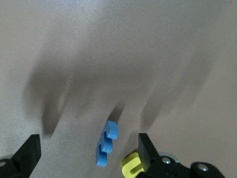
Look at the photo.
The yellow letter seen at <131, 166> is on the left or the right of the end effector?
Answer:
Right.
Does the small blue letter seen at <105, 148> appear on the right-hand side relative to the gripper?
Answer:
Yes.
